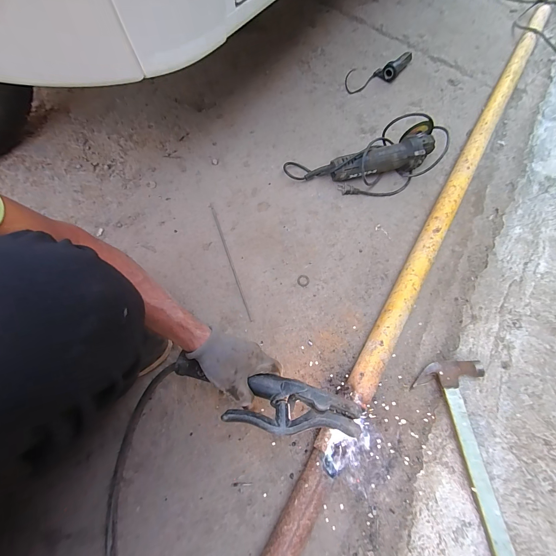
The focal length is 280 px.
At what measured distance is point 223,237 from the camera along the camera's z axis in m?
0.628

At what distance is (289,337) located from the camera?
0.550m

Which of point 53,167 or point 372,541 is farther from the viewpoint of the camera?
point 53,167

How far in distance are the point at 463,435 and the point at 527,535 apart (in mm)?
135

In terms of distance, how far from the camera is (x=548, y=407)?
48.2cm

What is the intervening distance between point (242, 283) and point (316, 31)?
99.0 cm

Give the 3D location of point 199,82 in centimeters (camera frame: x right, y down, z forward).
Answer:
(-23.3, -58.1, 83.3)

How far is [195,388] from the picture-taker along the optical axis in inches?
19.77

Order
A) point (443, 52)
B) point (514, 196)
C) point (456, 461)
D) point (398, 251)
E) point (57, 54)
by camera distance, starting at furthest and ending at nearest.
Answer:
point (443, 52) > point (514, 196) > point (398, 251) > point (456, 461) > point (57, 54)

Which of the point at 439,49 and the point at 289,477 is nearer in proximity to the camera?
the point at 289,477

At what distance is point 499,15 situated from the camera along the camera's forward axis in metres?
1.116

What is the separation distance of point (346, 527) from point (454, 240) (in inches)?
24.51

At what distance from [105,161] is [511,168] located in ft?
3.546

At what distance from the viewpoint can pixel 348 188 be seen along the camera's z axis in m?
0.693

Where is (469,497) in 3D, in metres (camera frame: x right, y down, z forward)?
(0.296, 0.340, 0.433)

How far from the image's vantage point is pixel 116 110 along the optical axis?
2.513 ft

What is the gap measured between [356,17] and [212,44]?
85.6cm

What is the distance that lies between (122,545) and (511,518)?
0.576 metres

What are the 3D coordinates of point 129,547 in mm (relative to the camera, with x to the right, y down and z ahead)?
(-221, 402, 417)

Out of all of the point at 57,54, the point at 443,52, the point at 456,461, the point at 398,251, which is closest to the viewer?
the point at 57,54

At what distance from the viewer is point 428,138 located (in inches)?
27.80

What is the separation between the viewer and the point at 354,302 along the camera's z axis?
1.928 ft

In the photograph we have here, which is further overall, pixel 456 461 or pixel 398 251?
pixel 398 251
